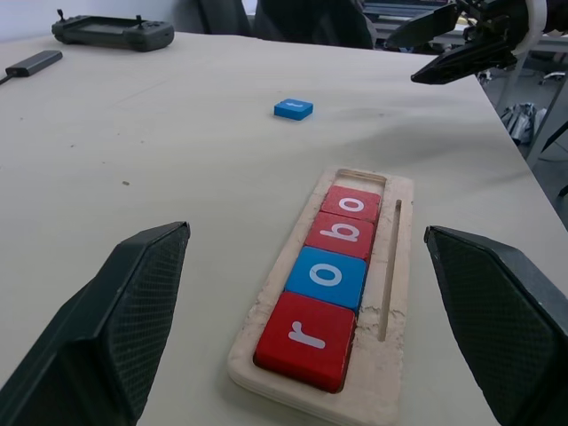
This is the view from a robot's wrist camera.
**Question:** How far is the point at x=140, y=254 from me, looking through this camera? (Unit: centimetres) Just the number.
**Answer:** 7.2

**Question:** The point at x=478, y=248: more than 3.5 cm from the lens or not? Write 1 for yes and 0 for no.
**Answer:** 1

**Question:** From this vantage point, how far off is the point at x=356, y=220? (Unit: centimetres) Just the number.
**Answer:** 18.5

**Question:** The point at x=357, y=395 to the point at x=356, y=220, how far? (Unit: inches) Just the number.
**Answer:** 3.7

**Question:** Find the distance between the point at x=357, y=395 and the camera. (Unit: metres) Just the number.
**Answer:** 0.111

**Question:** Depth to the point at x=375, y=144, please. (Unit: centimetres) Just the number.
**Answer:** 29.6

